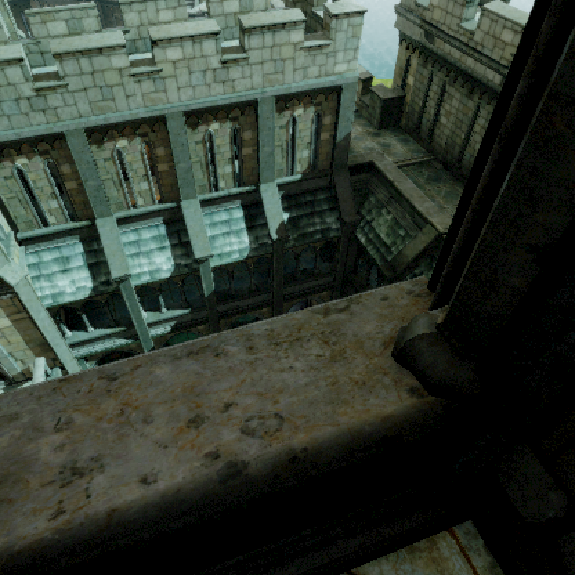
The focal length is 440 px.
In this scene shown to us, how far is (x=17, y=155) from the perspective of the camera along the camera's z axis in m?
14.0

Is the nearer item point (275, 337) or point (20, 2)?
point (275, 337)

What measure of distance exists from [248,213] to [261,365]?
1733 cm

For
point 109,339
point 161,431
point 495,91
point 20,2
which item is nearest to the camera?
point 161,431

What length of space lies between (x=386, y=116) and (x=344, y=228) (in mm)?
6717

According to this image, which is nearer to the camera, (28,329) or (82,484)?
(82,484)

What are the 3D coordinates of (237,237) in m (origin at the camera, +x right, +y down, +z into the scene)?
(-2.11, -2.03, 18.46)

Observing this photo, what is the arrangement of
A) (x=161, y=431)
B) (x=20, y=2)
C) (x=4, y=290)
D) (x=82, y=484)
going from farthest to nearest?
(x=20, y=2), (x=4, y=290), (x=161, y=431), (x=82, y=484)

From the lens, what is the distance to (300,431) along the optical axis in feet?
4.43

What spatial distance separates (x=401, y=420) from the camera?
4.50 ft

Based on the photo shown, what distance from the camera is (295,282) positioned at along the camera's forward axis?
68.7ft

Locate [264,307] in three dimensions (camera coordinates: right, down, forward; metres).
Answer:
(-1.11, 1.02, 21.22)

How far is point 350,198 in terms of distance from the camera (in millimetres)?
19136

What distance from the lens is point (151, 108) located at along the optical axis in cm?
1452

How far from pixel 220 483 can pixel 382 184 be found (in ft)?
63.5

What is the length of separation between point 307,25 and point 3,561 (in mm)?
19941

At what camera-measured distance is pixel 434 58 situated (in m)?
19.5

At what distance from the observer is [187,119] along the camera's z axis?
15.4 m

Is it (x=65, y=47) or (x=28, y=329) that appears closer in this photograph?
(x=65, y=47)

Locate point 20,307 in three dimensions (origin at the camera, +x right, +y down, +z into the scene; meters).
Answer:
(-9.10, 0.71, 14.64)

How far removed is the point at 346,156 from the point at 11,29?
75.5 ft

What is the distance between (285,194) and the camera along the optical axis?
62.4ft

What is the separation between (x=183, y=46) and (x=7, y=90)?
5170mm
